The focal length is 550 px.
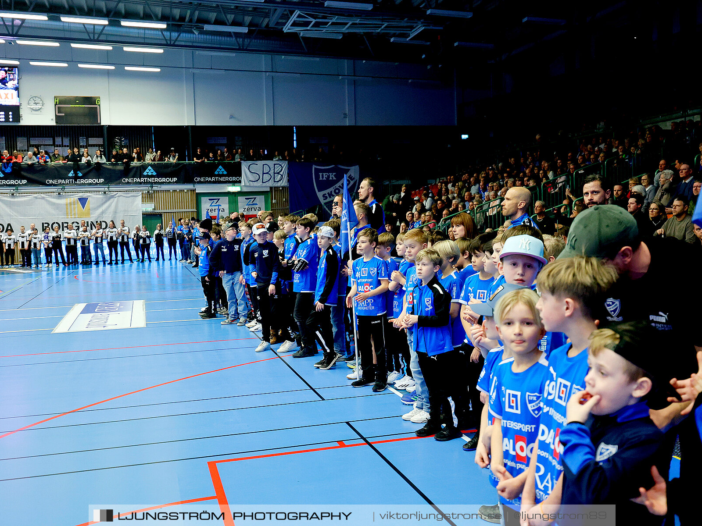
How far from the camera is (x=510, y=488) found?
2.20 metres

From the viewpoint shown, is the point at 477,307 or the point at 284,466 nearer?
the point at 477,307

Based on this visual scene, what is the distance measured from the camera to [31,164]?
2474 centimetres

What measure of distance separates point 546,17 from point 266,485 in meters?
21.4

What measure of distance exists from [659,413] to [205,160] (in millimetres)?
27205

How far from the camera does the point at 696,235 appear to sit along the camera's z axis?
722 cm

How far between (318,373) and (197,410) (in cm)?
178

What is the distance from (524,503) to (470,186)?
18.7 meters

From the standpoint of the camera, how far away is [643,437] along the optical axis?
1.74m

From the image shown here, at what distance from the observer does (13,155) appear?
25.7 metres

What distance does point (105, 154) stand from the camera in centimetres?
2780

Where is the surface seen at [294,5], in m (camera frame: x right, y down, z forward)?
(-1.83, -8.32, 17.63)

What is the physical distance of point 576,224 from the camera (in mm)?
2492

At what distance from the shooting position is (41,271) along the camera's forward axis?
21.5 meters

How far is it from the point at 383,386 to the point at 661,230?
198 inches

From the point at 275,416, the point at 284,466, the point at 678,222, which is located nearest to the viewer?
the point at 284,466

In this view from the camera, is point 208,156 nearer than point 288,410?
No

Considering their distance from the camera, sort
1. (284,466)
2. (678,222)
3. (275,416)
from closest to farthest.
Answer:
(284,466) → (275,416) → (678,222)

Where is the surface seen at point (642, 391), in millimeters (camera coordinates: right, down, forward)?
(934, 411, 1748)

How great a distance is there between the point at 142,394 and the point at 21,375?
214cm

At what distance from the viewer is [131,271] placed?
68.1 ft

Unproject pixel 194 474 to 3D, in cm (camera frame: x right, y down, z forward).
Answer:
(-119, 160, 413)

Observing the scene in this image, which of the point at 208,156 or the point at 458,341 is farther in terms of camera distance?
the point at 208,156
